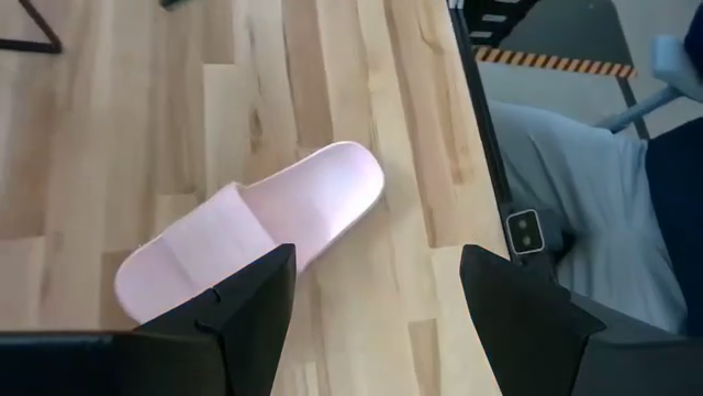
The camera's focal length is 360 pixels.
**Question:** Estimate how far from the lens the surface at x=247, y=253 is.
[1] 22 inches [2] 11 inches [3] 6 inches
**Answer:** 2

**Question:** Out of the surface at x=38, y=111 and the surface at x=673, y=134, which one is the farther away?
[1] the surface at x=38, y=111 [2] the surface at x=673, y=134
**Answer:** 2

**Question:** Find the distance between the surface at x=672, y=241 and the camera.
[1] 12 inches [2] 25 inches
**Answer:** 2

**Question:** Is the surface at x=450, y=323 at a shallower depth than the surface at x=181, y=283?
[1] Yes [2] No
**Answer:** 2

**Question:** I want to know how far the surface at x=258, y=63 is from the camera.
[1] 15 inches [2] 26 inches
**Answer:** 1

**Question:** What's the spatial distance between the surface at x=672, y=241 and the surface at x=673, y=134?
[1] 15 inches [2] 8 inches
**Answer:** 2

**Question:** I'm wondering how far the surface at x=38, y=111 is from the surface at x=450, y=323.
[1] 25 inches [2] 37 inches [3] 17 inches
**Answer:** 3

